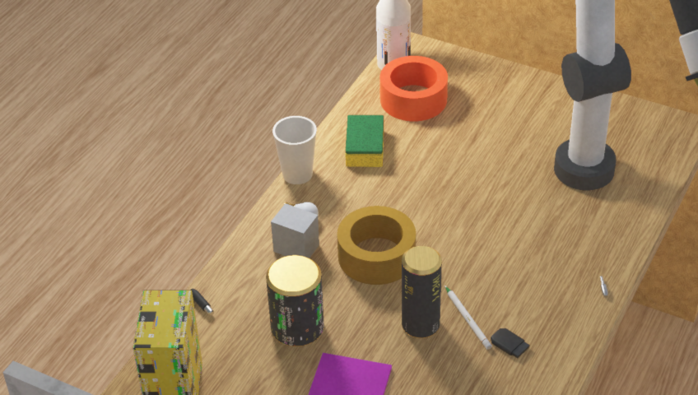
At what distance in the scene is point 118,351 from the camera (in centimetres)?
273.3

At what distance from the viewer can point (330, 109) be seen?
325.1 centimetres

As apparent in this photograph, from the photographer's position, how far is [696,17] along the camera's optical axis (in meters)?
1.684

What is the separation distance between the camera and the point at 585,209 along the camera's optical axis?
6.955 feet

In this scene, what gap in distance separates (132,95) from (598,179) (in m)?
1.482

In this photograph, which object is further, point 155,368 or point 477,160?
point 477,160

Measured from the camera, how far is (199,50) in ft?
11.230

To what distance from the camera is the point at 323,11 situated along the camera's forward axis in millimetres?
3529

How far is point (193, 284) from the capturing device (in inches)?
79.81

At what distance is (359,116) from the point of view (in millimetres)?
2237

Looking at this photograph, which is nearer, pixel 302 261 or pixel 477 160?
pixel 302 261

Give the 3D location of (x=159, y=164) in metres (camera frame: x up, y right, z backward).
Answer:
(0.074, -0.419, -3.126)

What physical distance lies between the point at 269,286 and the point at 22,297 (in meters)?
1.117

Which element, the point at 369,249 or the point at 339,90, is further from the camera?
the point at 339,90

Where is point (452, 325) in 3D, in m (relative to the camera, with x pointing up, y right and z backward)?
(-0.177, 0.143, -1.959)

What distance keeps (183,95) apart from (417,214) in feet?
4.277

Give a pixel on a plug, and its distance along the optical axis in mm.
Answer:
[509,342], 1920 mm

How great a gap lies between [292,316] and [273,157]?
50.03 inches
